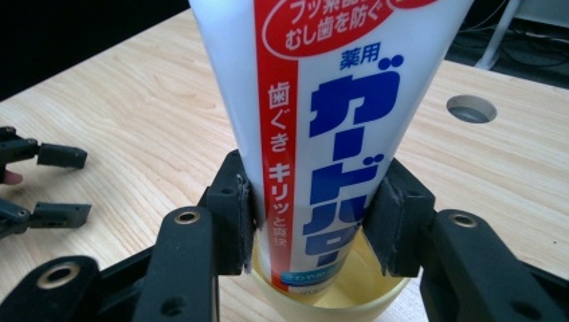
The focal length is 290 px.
point (400, 199)–the white toothpaste tube at (322, 121) distance: 1.3 inches
measured distance point (454, 93) to point (502, 148): 3.6 inches
Distance (point (342, 201), point (320, 89)): 1.5 inches
more distant: the white toothpaste tube at (322, 121) or point (454, 93): Point (454, 93)
farther target (point (502, 148), point (282, 203)): Point (502, 148)
point (400, 199) camera depth: 3.0 inches
farther one between point (320, 89) and point (146, 149): Point (146, 149)
estimated 3D distance, point (146, 149) to point (282, 203): 11.6 inches
